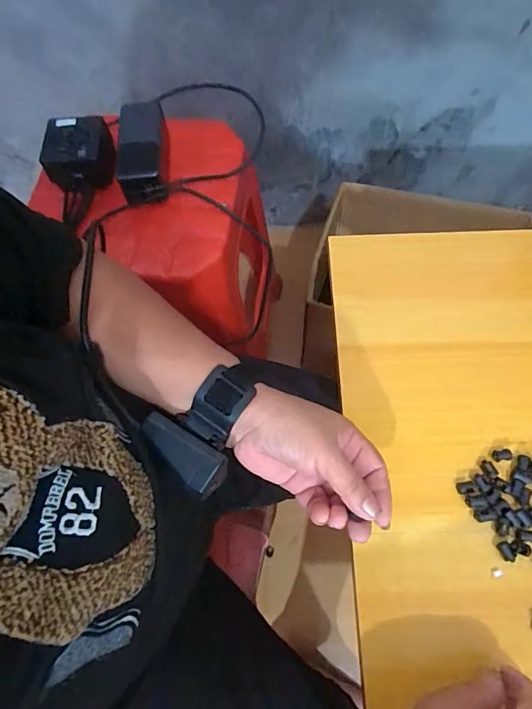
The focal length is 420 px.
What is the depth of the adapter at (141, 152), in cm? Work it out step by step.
Edges: (139, 102), (141, 203)
Actual size ≈ 13.2 cm
Size in the image = √((141 - 139)² + (203 - 102)²) = 101 px
Depth = focal length · actual size / size in the image = 420 · 13.2 / 101 = 54.9 cm
